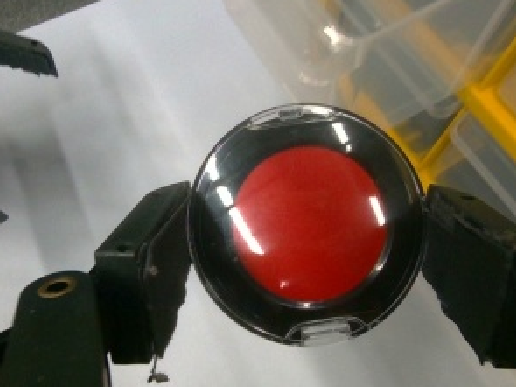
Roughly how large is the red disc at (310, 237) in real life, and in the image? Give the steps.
True span ≈ 3.4 cm
Endpoints: (296, 147), (320, 299)
Span in the image = √((320 − 296)² + (299 − 147)²) = 154 px
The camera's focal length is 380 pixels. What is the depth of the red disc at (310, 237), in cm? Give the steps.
Distance = focal length × true span / span in the image = 380 × 3.4 / 154 = 8.4 cm
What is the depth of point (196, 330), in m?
0.265
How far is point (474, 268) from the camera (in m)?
0.072
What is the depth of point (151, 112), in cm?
33.4
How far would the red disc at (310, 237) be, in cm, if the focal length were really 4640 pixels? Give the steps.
Distance = focal length × true span / span in the image = 4640 × 3.4 / 154 = 102.4 cm
